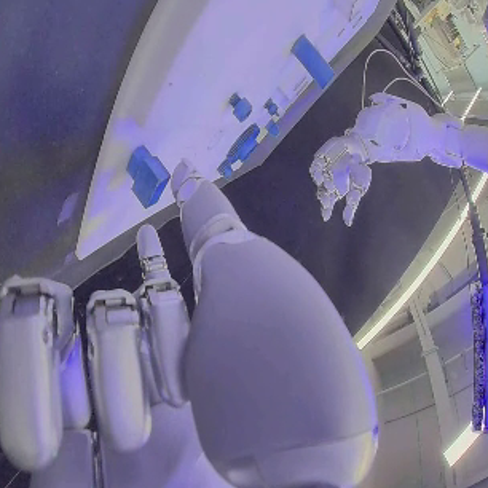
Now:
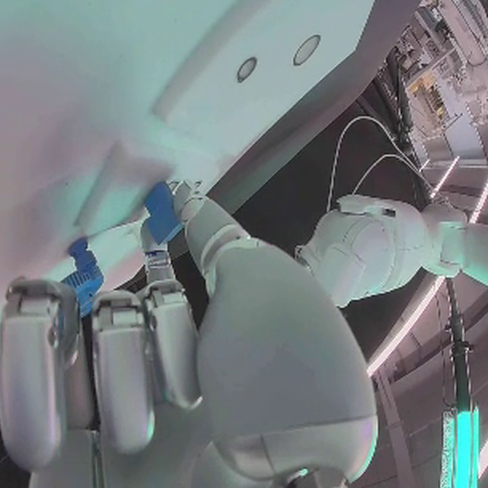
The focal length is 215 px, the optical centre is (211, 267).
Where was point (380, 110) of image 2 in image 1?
[395, 43]
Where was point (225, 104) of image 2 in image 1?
[327, 45]
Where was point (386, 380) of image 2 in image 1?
[421, 311]
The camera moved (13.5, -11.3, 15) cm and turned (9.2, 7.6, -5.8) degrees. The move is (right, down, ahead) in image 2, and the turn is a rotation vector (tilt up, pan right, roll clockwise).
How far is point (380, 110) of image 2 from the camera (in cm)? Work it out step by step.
In image 1: (395, 43)
Lens distortion: too large to triangulate
Depth: about 48.4 cm
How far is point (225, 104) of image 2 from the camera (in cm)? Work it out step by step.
In image 1: (327, 45)
Lens distortion: too large to triangulate
Depth: about 10.2 cm
